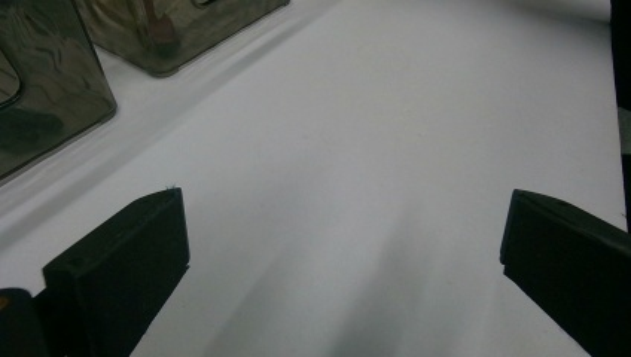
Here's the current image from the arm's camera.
Along the camera's viewing axis, the point at (x=429, y=208) is 0.165 metres out.
Seen from the camera, the point at (x=560, y=51) lies at a depth of 0.288 metres.
From the camera's viewpoint, the farther of the point at (x=389, y=173) and the point at (x=206, y=232) is the point at (x=389, y=173).
The point at (x=457, y=274) is at a depth of 0.145 metres.
